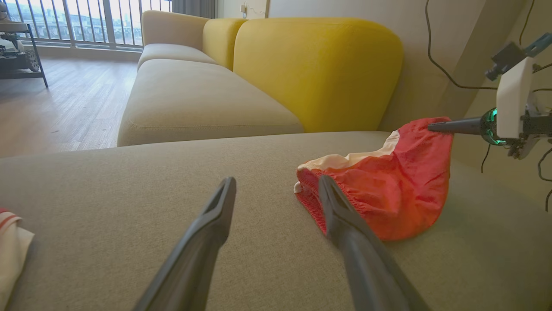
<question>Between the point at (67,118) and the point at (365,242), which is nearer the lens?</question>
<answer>point at (365,242)</answer>
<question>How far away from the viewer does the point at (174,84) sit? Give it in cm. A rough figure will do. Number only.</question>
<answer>81</answer>
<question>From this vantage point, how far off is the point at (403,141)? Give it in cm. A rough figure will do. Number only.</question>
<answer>37</answer>
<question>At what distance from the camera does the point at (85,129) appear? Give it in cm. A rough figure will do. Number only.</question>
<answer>117</answer>
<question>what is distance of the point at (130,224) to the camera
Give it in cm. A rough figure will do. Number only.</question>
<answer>22</answer>
